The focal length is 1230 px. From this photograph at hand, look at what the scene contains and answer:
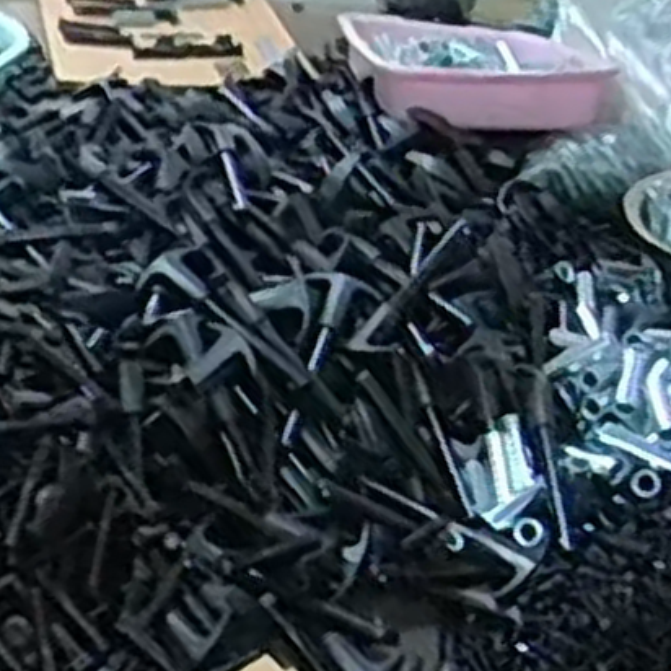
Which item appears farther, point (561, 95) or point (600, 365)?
point (561, 95)

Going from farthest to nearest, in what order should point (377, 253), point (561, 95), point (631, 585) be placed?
point (561, 95)
point (377, 253)
point (631, 585)

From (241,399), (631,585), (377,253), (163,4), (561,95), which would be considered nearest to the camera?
(631,585)

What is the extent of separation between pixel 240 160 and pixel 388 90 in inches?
10.59

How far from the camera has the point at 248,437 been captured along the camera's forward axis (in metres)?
0.782

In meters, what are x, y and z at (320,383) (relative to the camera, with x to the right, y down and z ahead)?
(-0.010, 0.031, 0.788)

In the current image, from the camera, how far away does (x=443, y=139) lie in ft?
3.755

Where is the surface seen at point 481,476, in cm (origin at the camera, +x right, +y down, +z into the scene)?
(9.2, 8.9, 77.5)

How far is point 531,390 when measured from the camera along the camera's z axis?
78.5cm

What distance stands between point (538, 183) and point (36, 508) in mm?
668

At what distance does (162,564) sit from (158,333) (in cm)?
17.4

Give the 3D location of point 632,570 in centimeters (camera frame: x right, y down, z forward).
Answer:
(16.7, 13.2, 68.4)

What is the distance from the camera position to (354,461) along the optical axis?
0.783 meters

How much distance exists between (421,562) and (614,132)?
0.580m

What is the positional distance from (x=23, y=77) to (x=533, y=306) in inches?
32.34

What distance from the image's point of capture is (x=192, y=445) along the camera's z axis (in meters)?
0.753

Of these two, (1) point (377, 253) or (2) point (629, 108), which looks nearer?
(1) point (377, 253)

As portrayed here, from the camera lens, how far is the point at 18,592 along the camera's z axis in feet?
2.136

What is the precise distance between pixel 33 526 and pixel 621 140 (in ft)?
2.362

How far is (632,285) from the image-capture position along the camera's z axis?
1.003 metres

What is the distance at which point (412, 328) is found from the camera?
82.0cm

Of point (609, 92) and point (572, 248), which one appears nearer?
point (572, 248)

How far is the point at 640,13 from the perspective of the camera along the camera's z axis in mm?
1449
